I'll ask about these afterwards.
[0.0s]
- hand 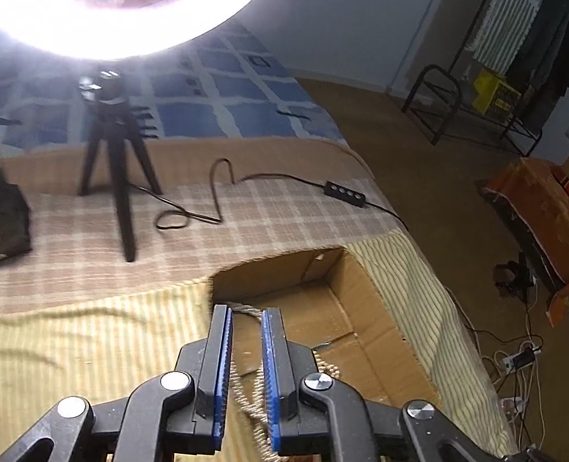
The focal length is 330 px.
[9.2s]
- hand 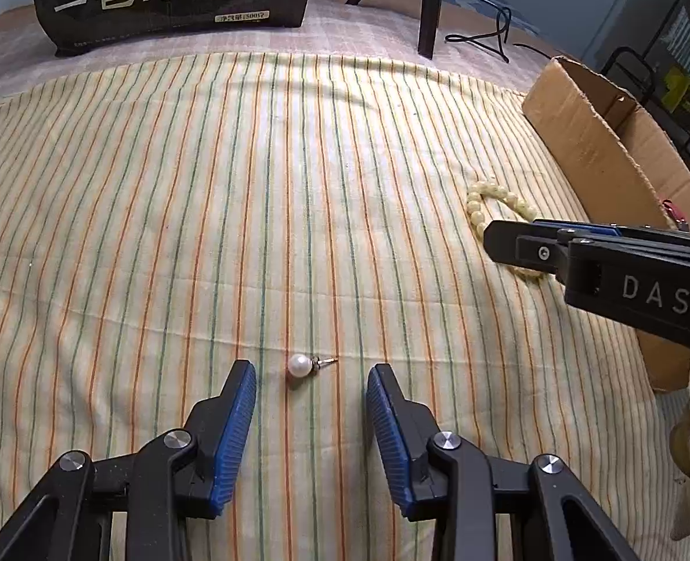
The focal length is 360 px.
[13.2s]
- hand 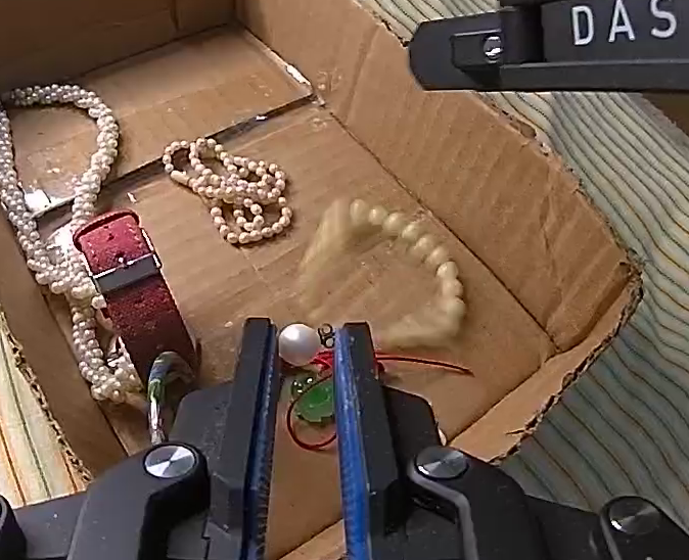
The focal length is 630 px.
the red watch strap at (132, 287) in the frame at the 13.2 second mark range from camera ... 168 millimeters
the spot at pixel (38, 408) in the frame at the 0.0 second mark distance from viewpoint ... 206 millimeters
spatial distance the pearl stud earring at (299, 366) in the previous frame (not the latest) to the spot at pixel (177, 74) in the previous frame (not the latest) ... 200 millimeters
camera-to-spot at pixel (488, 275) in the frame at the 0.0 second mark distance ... 1110 millimeters
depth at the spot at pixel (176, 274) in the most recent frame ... 235 millimeters
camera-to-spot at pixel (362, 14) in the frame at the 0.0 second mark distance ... 1530 millimeters
